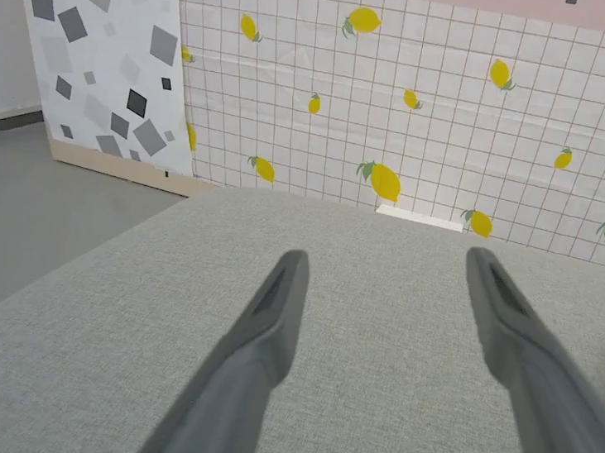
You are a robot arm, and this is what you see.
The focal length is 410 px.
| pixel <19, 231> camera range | 1139 millimeters |
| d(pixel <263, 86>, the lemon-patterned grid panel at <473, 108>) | 520 millimeters |
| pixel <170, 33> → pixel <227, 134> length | 279 millimeters |
